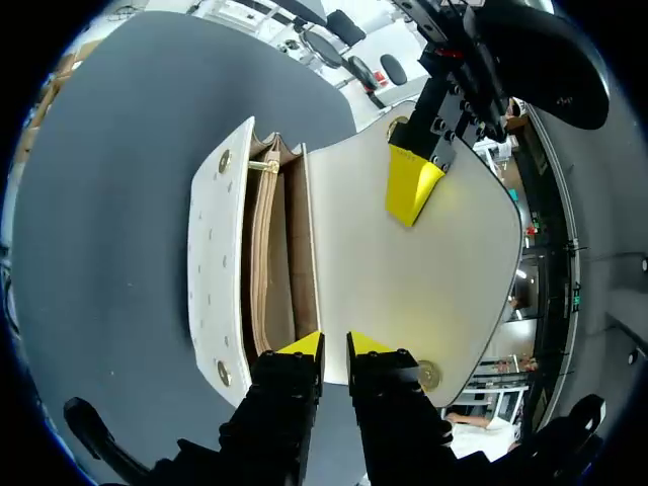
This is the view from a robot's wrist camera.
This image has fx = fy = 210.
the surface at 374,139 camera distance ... 13 centimetres.
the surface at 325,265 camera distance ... 16 centimetres.
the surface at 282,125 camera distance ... 33 centimetres.
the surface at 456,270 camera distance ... 10 centimetres.
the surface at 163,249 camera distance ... 17 centimetres.
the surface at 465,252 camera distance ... 9 centimetres.
